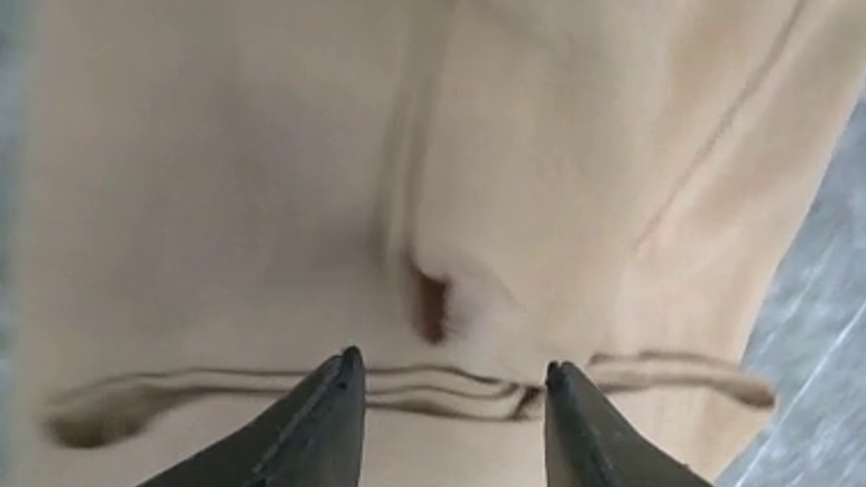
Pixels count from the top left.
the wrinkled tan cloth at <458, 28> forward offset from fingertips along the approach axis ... 7.8 centimeters
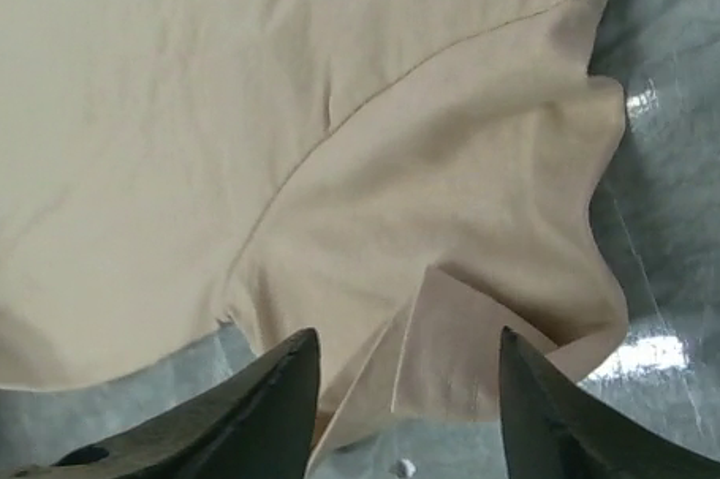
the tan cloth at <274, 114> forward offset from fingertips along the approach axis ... 12.4 centimeters
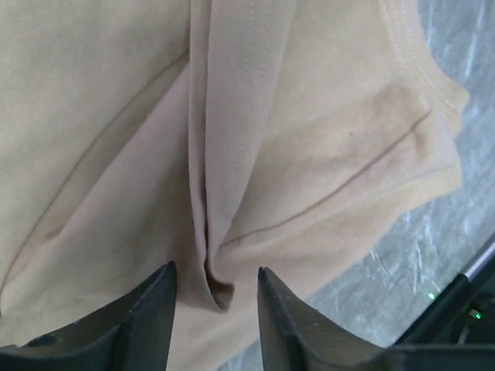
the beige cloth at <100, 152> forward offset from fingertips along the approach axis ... 2.3 centimeters
